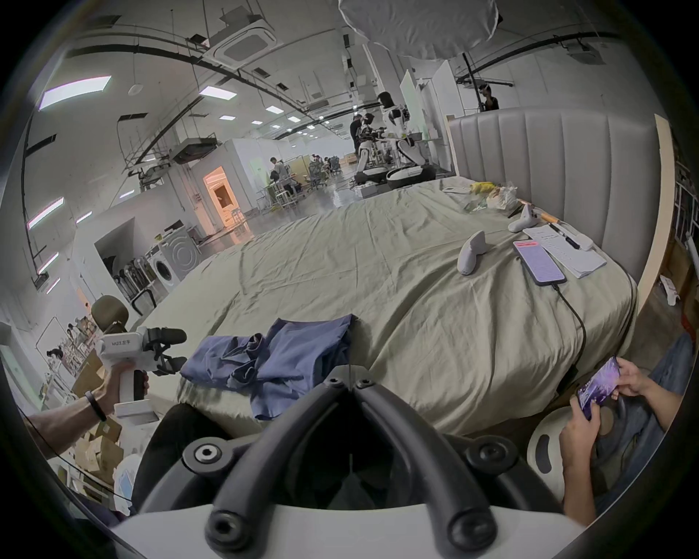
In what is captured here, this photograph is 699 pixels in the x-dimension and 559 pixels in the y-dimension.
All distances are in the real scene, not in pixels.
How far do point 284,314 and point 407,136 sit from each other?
292.9 centimetres

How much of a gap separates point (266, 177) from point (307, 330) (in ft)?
25.829

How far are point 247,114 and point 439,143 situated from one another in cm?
660.7

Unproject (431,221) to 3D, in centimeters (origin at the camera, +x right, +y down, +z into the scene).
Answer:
(26.7, -19.2, 62.8)

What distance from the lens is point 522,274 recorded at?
316 millimetres

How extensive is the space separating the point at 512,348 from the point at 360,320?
262mm

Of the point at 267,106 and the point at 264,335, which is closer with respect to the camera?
the point at 264,335

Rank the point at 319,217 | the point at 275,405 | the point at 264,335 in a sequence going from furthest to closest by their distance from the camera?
the point at 319,217
the point at 264,335
the point at 275,405

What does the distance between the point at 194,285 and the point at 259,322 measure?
767 mm

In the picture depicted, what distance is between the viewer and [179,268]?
7.172 feet

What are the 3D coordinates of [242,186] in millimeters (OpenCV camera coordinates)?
(-3754, -3274, 6126)

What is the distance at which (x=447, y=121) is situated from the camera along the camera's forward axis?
86.8cm

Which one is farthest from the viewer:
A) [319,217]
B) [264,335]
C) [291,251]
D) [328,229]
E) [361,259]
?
[319,217]

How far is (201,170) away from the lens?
5582mm

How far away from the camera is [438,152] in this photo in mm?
3324

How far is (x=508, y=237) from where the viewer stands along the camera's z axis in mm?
431

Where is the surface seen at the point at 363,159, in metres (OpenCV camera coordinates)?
(0.268, -2.402, 3.695)

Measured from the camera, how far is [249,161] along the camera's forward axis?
19.417ft

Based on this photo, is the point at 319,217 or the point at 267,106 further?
the point at 267,106

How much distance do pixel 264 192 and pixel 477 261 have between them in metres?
7.450

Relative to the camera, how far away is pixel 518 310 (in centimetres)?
26.2

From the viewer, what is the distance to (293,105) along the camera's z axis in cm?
545.2

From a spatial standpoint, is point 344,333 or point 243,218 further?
point 243,218
